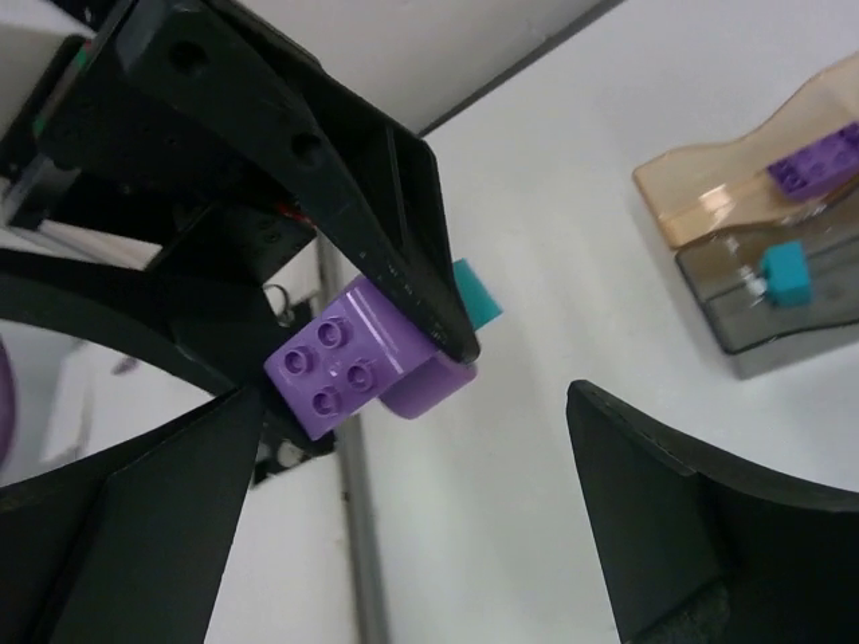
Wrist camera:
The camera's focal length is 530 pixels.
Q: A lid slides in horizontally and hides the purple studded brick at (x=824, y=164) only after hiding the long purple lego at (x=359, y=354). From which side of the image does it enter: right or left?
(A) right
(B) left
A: (B)
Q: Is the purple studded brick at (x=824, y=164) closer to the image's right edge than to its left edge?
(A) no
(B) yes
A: (B)
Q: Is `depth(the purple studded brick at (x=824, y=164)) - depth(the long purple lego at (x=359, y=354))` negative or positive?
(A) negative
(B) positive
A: (B)
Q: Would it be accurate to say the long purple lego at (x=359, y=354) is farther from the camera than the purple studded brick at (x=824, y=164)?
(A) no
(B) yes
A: (A)
